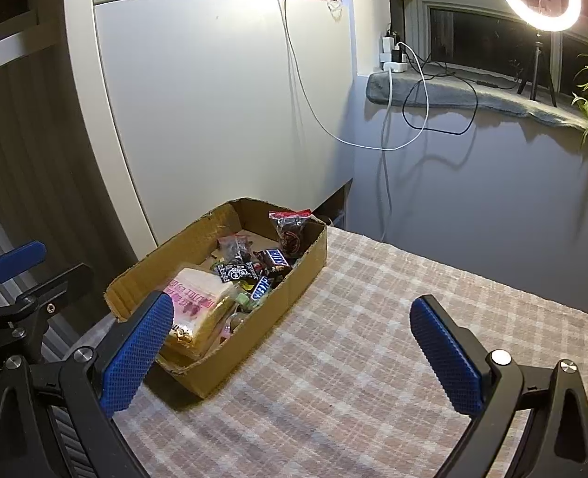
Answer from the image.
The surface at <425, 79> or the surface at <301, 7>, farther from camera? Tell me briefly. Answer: Probably the surface at <425, 79>.
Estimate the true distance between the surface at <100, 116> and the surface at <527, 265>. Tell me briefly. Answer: About 993 mm apart.
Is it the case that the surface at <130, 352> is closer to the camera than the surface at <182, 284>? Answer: Yes.
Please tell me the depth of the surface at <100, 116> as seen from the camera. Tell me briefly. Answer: 252 mm.
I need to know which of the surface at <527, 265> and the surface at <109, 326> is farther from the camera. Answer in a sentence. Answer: It would be the surface at <527, 265>.
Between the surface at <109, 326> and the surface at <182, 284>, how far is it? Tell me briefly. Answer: Close to 133 mm.
